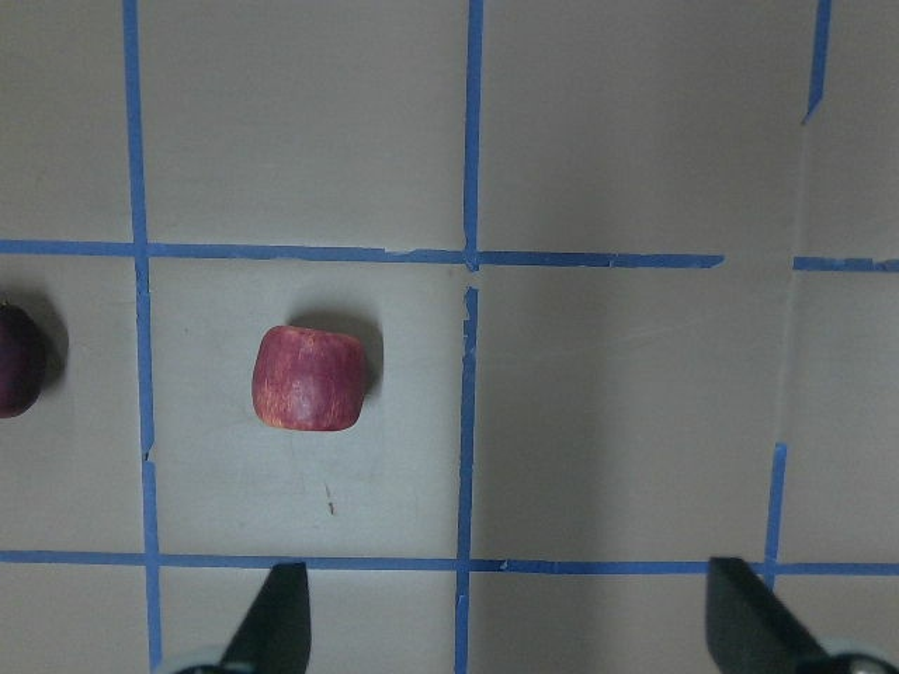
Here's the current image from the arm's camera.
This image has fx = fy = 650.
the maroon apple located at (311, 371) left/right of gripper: Left.
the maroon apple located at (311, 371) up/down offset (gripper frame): Up: 0.006 m.
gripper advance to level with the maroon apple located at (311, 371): 0.267 m.
